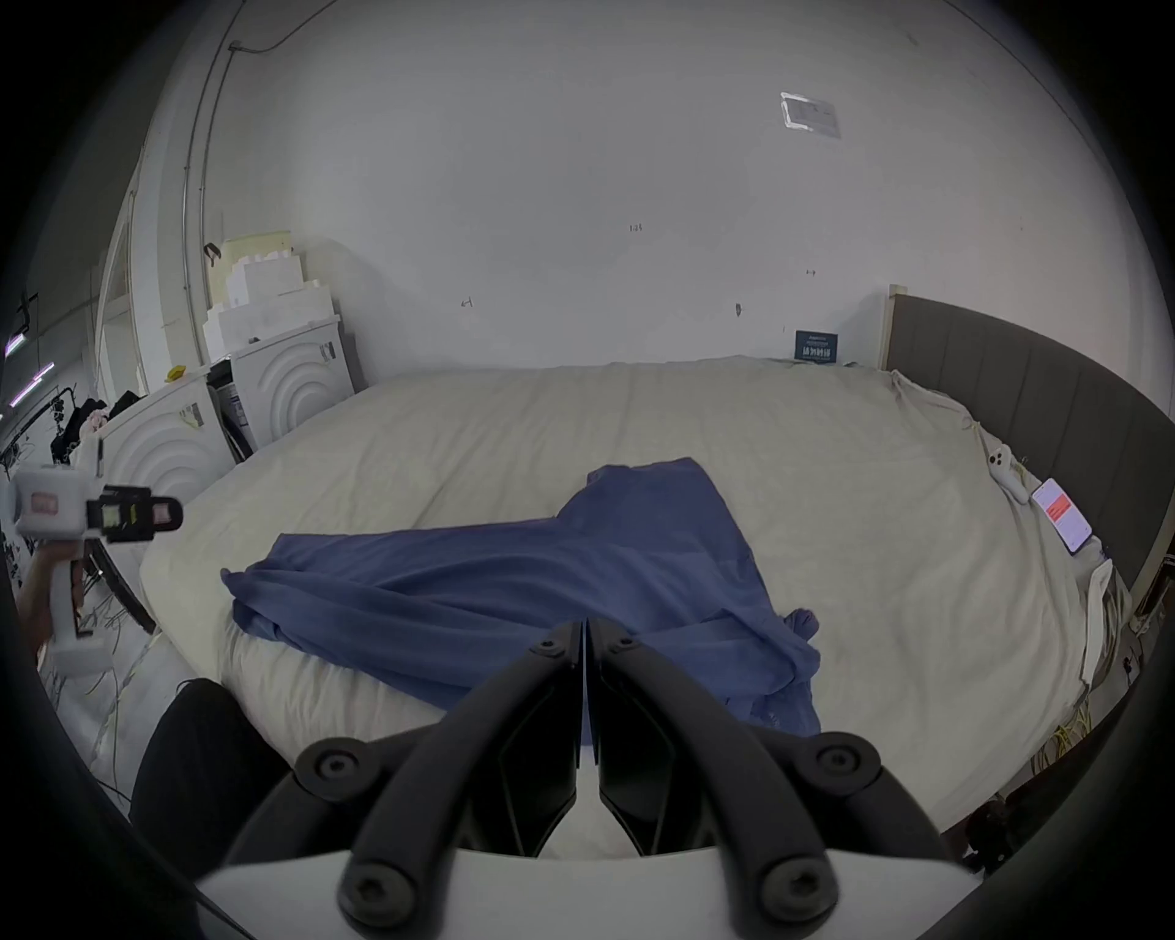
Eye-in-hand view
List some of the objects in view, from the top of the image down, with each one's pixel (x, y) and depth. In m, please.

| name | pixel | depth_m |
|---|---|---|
| dark small sign | [812, 346] | 1.041 |
| blue cloth | [655, 551] | 0.341 |

